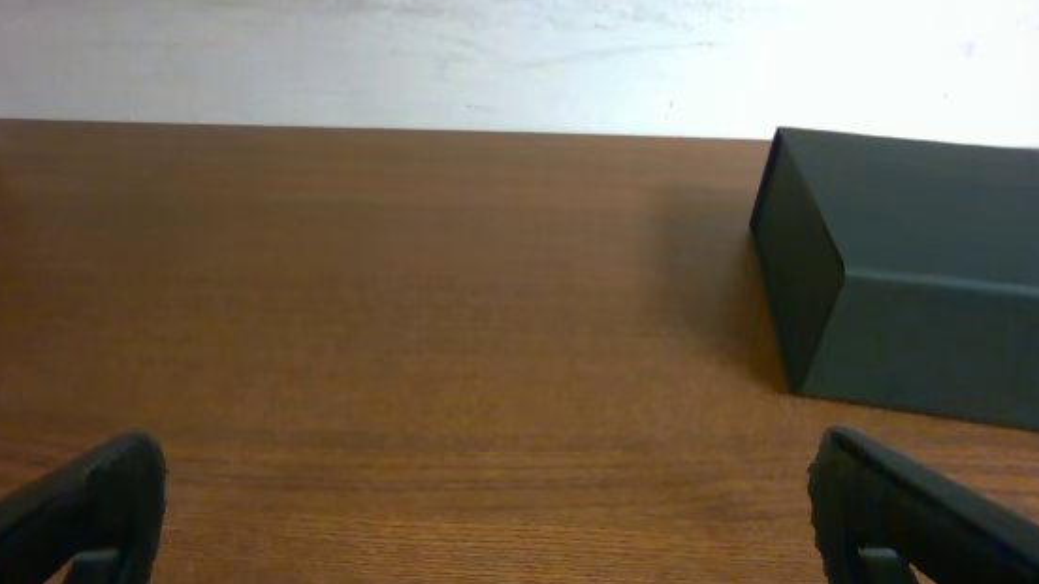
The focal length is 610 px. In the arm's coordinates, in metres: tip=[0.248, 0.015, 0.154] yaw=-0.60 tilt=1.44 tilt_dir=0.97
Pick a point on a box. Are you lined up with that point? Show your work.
Box: at (942, 275)
Spot straight below the gripper: below the picture
Error right in the picture ≈ 0.200 m
Error up in the picture ≈ 0.162 m
Picture right, in the arm's axes = (cos(yaw), sin(yaw)) = (cos(-0.60), sin(-0.60)) = (0.825, -0.565)
Picture up, in the arm's axes = (-sin(yaw), cos(yaw)) = (0.565, 0.825)
Move = error right × picture right + error up × picture up = 0.200 × (0.825, -0.565) + 0.162 × (0.565, 0.825) = (0.257, 0.021) m
Target = tip + move = (0.248, 0.015) + (0.257, 0.021) = (0.505, 0.036) m
Distance to move = √(0.257² + 0.021²) = 0.258 m
Lined up (within 0.02 m)? 0.258 ≥ 0.02, so no
